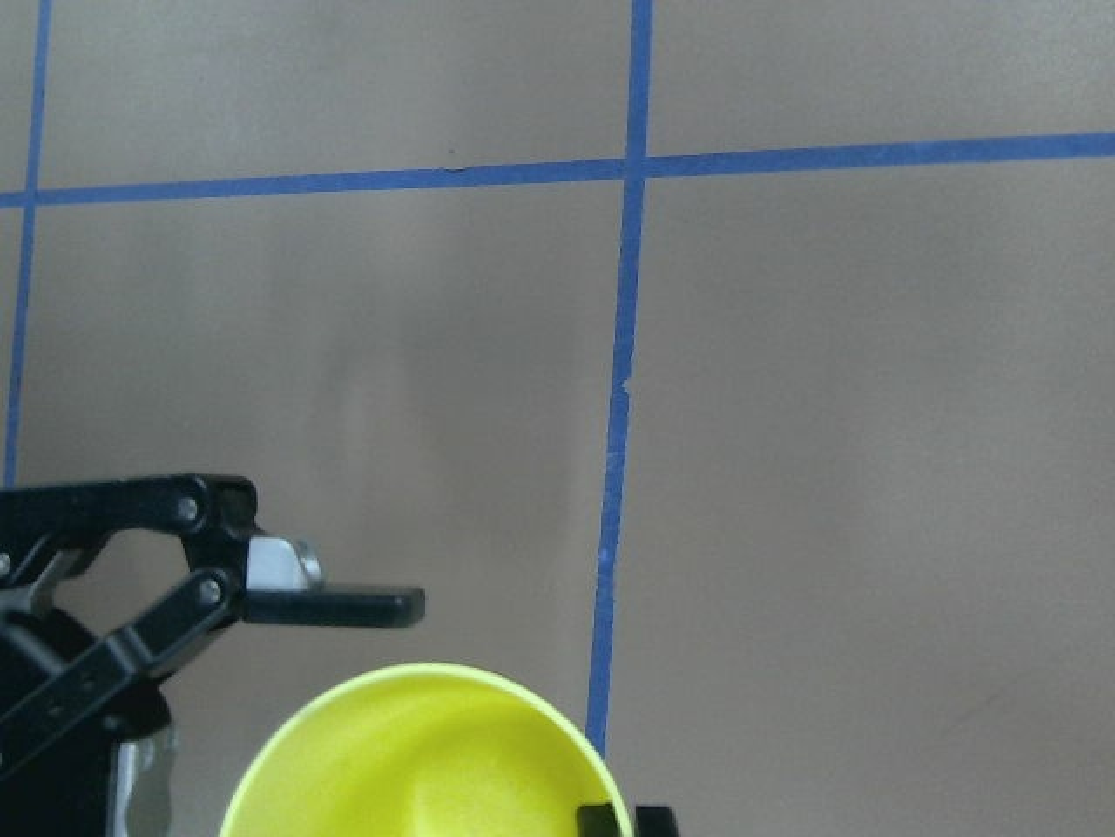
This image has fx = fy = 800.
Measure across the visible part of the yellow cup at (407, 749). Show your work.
Physical size ≈ 7.4 cm
Edges: (263, 749), (593, 749)
Size in pixels = 593 - 263 = 330 px
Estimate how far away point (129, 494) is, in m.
0.212
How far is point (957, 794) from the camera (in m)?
0.332
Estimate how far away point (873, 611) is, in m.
0.345
